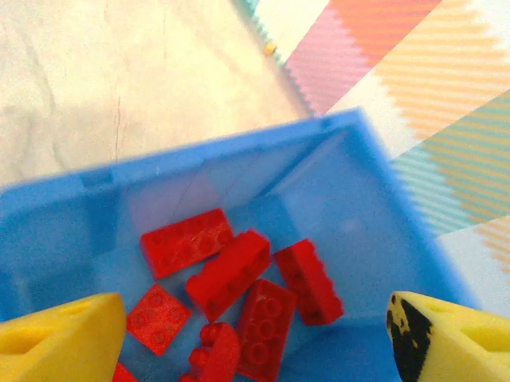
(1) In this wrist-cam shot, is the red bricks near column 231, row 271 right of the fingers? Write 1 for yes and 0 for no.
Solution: 0
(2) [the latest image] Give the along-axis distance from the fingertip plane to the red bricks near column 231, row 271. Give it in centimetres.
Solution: approximately 9.9 cm
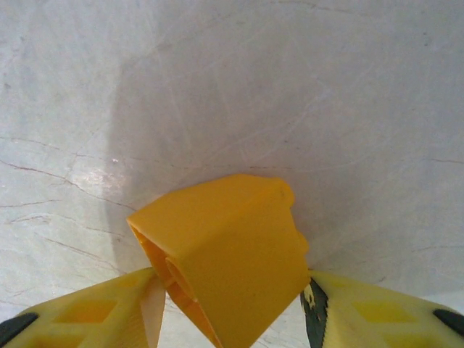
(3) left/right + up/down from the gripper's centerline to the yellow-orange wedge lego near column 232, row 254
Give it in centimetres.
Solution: left by 0.1 cm, up by 3.1 cm
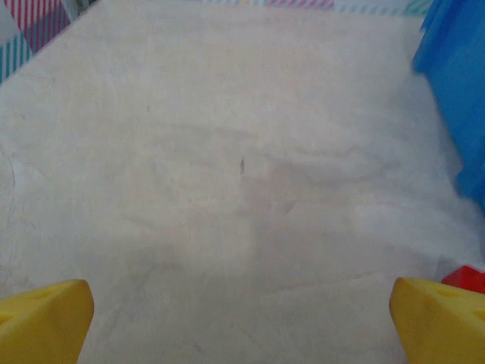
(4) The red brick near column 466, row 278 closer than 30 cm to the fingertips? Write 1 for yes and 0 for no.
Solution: 1
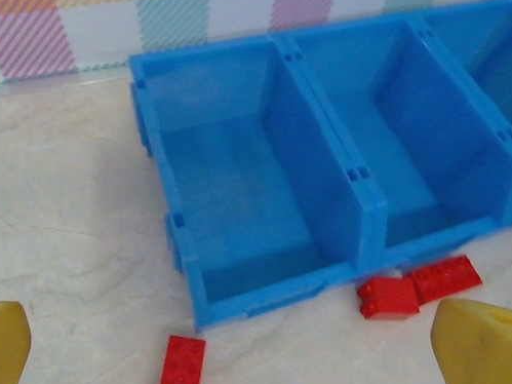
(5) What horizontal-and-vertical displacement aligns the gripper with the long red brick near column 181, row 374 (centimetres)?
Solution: left by 3.6 cm, down by 21.5 cm
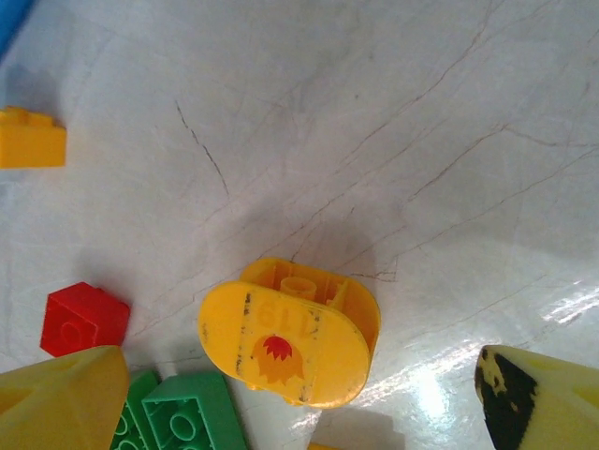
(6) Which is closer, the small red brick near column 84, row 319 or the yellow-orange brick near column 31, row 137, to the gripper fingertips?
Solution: the small red brick
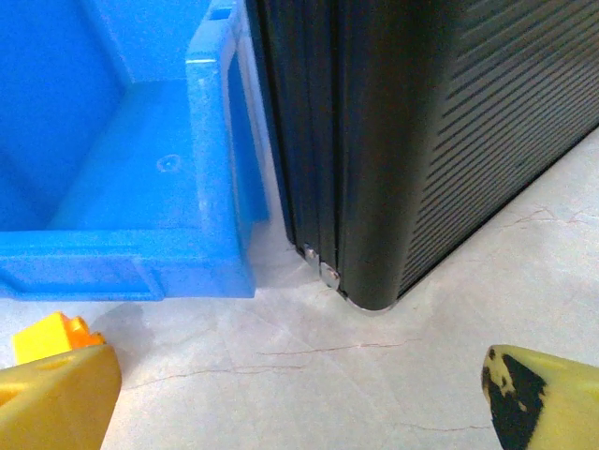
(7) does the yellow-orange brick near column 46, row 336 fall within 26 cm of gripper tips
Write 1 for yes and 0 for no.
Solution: 1
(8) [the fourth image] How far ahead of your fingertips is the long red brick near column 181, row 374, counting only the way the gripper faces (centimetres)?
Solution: approximately 14.8 cm
